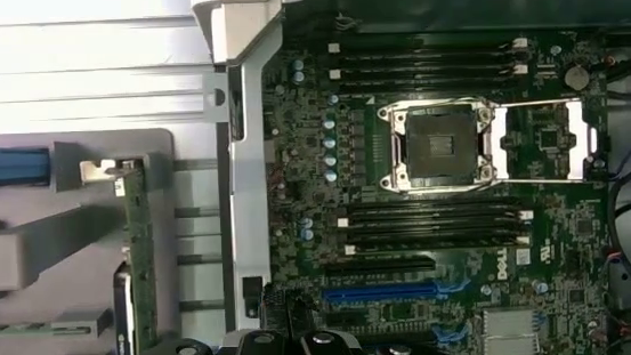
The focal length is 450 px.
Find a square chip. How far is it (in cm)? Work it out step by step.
Pixel: (441, 131)
Opposite edges: (441, 106), (441, 183)
Apparent span = 183 - 106 = 77 px
True span ~ 6.2 cm
Depth = focal length * true span / apparent span = 450 * 6.2 / 77 = 36.2 cm
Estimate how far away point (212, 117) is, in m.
0.222
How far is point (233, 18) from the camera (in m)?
0.208
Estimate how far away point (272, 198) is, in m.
0.356
